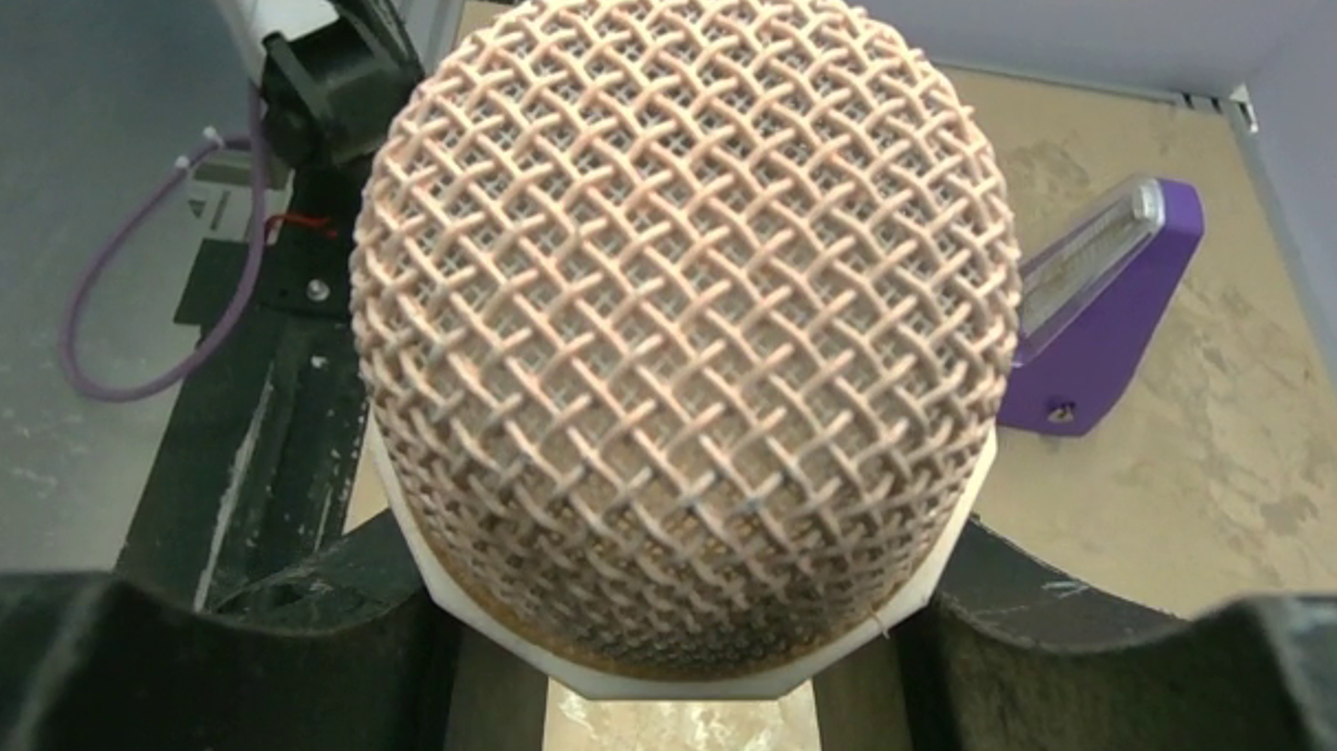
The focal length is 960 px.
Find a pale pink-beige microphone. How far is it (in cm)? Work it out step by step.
Position in the image: (688, 289)
Edge pixels: (357, 332), (1014, 332)
Size in pixels = 1014 - 357 = 657 px
Actual size ≈ 4.8 cm
Depth = focal length × actual size / size in pixels = 960 × 4.8 / 657 = 7.0 cm
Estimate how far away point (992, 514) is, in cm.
62.5
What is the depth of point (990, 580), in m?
0.078
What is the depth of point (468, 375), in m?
0.064
